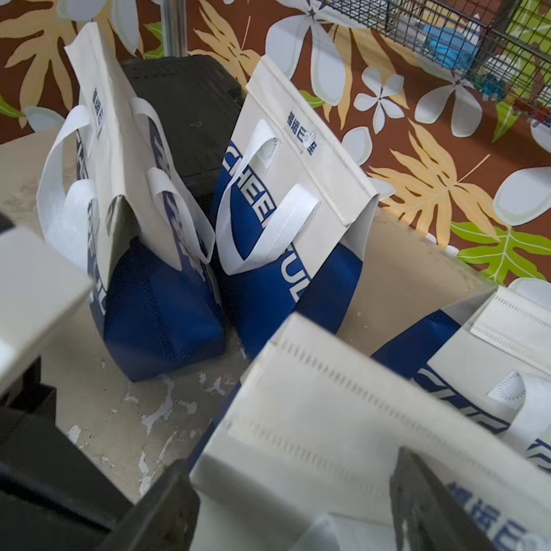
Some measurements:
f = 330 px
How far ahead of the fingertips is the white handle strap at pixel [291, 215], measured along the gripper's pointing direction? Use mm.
approximately 203mm
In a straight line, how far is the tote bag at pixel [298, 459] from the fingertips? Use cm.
approximately 0.6cm
